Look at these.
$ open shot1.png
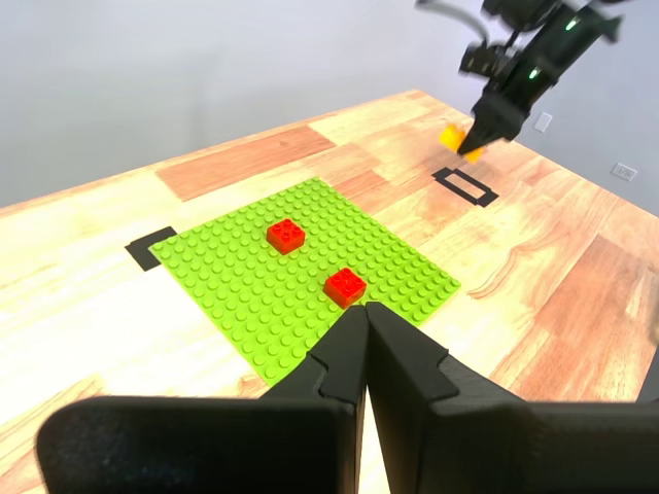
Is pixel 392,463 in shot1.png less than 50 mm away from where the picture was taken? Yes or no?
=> no
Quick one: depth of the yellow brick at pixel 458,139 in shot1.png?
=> 592 mm
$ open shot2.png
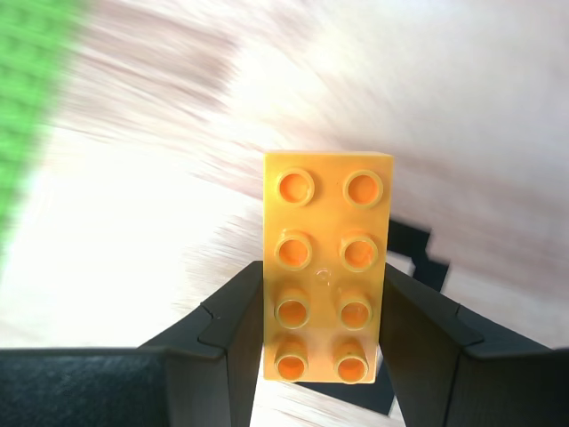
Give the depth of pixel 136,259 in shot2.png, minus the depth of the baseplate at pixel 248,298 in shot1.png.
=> -208 mm
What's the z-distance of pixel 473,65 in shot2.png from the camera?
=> 183 mm
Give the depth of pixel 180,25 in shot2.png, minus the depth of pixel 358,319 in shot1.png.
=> 101 mm
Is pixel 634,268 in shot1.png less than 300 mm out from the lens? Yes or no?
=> no
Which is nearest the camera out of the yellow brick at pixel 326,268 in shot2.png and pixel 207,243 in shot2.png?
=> the yellow brick at pixel 326,268 in shot2.png
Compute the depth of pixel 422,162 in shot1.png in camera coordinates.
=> 683 mm
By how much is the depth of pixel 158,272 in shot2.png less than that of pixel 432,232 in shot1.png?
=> 347 mm
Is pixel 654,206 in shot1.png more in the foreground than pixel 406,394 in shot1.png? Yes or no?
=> no
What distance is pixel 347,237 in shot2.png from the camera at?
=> 91 mm
